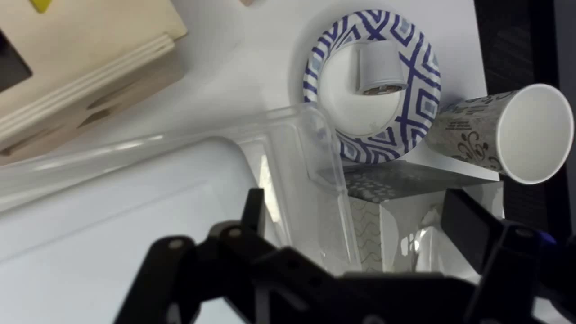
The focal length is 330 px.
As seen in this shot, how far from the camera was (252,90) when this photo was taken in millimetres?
330

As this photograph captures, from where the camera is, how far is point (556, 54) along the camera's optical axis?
4.609ft

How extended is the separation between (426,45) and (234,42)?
0.638 ft

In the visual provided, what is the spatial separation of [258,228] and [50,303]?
0.143 metres

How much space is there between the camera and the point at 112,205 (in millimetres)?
185

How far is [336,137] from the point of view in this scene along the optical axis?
33.5cm

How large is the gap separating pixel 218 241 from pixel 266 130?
23.5cm

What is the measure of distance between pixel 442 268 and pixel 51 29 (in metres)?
0.284

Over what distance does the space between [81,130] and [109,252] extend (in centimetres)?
13.5

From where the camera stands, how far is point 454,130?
0.341 metres

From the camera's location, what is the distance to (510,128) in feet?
1.065

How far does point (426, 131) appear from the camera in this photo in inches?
13.83

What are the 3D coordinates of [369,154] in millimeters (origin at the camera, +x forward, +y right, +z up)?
(338, 80, 9)

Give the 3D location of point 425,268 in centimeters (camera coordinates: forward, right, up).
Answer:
(25.0, 10.2, -8.0)

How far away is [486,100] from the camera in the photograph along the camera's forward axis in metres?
0.318

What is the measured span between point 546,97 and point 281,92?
0.242 metres

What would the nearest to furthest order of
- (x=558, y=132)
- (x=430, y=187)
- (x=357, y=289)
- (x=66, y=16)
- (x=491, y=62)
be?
1. (x=357, y=289)
2. (x=66, y=16)
3. (x=430, y=187)
4. (x=558, y=132)
5. (x=491, y=62)

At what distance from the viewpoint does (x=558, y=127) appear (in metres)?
0.305

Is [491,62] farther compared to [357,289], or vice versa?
[491,62]

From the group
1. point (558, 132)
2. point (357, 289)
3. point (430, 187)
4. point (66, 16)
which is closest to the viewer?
point (357, 289)

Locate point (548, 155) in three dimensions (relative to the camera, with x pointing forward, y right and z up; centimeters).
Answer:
(30.8, 24.0, 0.7)

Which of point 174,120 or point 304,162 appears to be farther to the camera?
point 304,162

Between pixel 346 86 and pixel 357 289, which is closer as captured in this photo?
pixel 357 289
